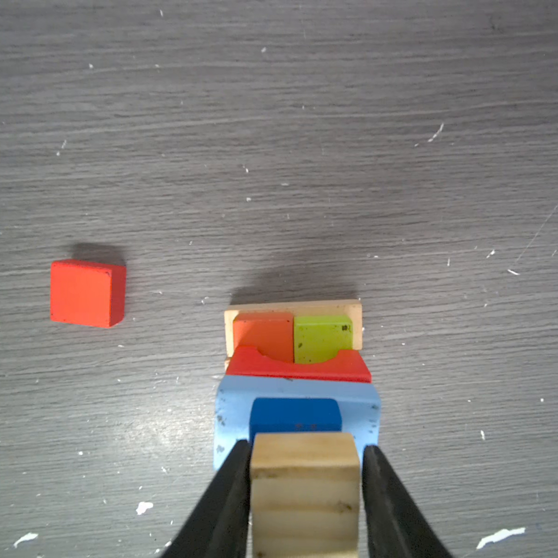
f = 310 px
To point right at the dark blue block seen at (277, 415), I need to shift one centimetre to the left and zero centimetres up.
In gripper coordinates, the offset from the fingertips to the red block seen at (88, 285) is eleven centimetres to the left, one centimetre up and eight centimetres forward.
